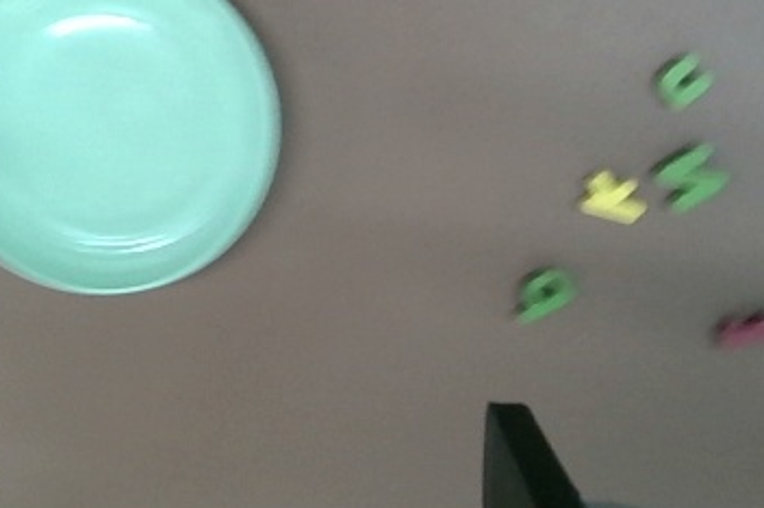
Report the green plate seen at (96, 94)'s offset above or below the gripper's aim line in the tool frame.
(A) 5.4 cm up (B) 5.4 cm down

(A)

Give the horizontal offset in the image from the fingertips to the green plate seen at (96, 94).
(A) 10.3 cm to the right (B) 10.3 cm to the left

(B)

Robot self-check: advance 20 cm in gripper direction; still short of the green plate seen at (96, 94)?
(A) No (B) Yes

(B)

